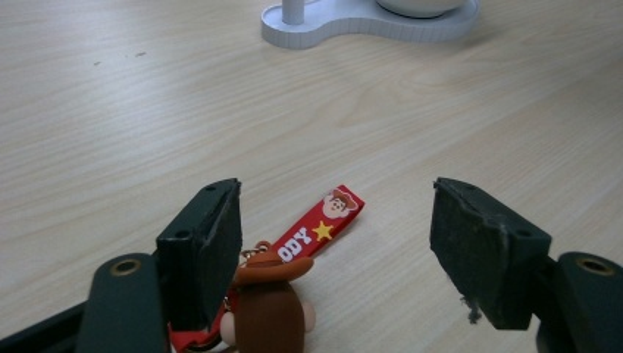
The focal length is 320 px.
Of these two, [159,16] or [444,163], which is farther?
[159,16]

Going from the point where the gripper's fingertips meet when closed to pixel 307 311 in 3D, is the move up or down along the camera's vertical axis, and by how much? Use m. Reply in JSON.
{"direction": "down", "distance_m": 0.045}

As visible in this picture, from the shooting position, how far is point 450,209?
8.8cm

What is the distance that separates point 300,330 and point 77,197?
140 millimetres

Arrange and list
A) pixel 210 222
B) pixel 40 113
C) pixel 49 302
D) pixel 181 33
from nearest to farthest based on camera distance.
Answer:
pixel 210 222
pixel 49 302
pixel 40 113
pixel 181 33

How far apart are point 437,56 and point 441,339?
247 mm

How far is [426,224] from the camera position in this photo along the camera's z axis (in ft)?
0.58

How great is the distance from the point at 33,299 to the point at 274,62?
0.711ft

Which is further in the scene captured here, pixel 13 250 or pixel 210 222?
pixel 13 250

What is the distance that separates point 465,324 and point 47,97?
0.29 meters

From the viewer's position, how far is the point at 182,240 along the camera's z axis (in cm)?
6.7

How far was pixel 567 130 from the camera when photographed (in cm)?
24.2

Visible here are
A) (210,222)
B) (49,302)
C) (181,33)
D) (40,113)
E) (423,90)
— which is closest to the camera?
(210,222)

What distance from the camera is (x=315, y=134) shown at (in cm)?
21.6

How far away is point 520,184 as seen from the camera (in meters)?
0.20

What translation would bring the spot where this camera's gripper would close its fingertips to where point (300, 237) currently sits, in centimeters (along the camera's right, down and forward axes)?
(-1.5, 2.2, 4.3)

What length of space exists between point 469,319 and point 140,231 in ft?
0.54

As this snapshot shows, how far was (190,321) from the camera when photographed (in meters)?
0.07

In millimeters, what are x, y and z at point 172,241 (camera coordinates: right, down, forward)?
(-29, 14, 67)

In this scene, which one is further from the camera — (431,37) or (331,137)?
(431,37)

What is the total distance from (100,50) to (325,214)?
239 mm

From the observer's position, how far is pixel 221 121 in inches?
8.52

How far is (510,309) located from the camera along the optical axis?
0.07 metres

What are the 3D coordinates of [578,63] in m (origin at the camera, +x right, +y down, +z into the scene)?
(0.260, -0.110, 0.309)

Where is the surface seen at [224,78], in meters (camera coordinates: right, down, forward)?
(-0.068, -0.076, 0.247)

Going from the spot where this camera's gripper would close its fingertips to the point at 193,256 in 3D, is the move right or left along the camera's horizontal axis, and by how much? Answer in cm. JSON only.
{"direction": "left", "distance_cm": 3.5}

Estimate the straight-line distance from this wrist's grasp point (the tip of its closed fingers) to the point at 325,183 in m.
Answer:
0.08
